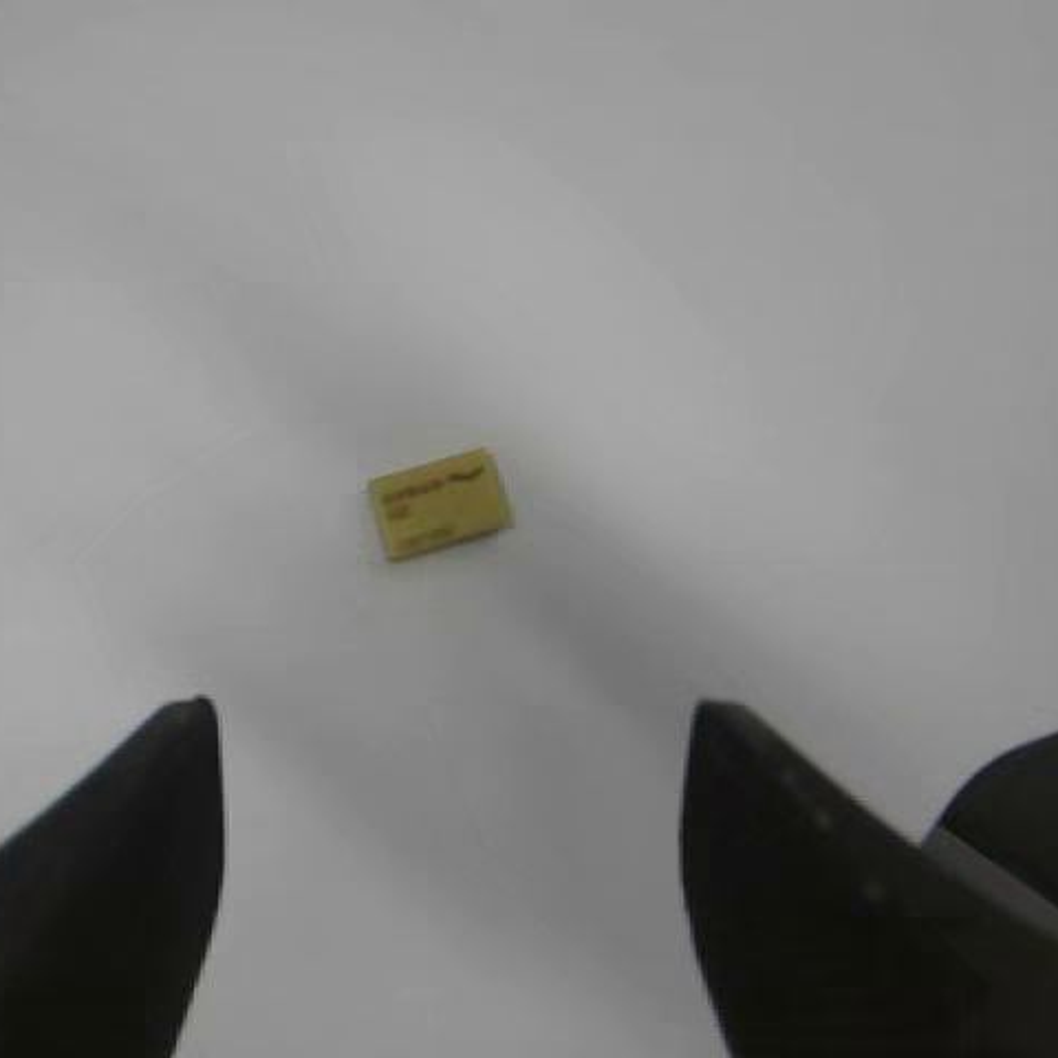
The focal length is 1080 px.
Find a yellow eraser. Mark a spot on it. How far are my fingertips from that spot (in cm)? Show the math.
Where the fingertips would meet: at (451, 809), depth ≈ 12.0 cm
Yellow eraser: at (450, 501), depth ≈ 26.9 cm
Forward = object depth - fingertip depth = 26.9 - 12.0 = 14.9 cm
Right of the fingertips ≈ 0.3 cm
Down from the fingertips ≈ -3.2 cm
Distance = √(forward² + right² + down²) = √(14.9² + 0.3² + (-3.2)²) = 15.2 cm
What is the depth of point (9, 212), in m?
0.279
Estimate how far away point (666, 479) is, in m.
0.286
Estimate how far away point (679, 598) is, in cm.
28.2
